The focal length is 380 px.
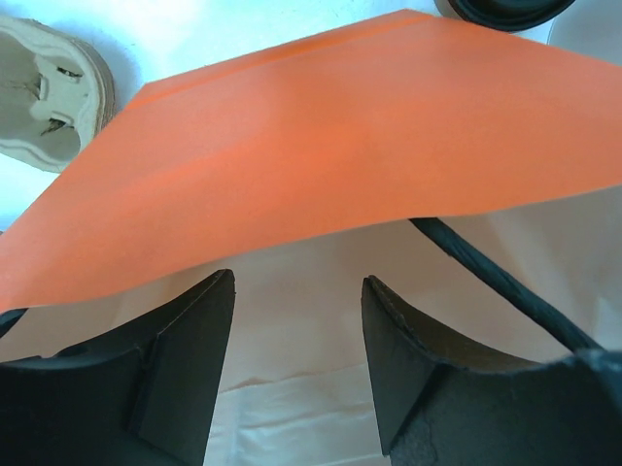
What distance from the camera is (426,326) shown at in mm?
91

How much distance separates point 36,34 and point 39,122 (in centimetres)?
8.3

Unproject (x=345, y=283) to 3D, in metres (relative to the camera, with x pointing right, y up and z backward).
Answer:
(0.029, -0.037, -0.302)

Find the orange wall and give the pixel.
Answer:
[321,136]

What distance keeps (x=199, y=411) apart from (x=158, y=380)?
0.112 ft

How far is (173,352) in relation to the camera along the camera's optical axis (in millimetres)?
87

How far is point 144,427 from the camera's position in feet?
0.237

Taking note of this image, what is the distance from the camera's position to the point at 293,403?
12.26 inches

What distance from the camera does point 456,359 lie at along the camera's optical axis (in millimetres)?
70

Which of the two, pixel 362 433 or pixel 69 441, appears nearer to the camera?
pixel 69 441

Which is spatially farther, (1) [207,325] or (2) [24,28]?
(2) [24,28]

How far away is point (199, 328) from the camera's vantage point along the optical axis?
0.349 ft

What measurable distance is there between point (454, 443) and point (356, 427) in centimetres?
28.0

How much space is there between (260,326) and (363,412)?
0.109 metres

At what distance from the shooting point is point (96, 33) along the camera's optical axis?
326mm

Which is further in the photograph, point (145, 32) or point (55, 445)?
point (145, 32)

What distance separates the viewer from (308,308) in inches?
12.09

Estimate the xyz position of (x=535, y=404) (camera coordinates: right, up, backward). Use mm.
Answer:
(24, -17, -39)
